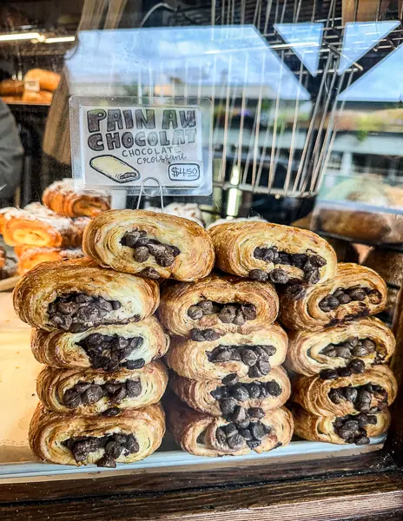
Could you check if the stack of chocolate croissants at (201, 340) is closer to the camera than 11 inches? Answer: no
Guess how far the white sign card is from the lens. Answer: 18.4 inches
What's the z-distance of the surface at (398, 220) from the camera? Answer: 20.7 inches
Depth estimate for the surface at (85, 392), please. Answer: 17.5 inches
How far away does the surface at (56, 140) sit from the point where this was shot? Answer: 18.6 inches
how far away is the surface at (321, 408) from the camera in this shot Answer: 19.5 inches
Please compute the straight-line distance between the stack of chocolate croissants at (201, 340) and the white sign card at (142, 144). Answer: 5.8 inches
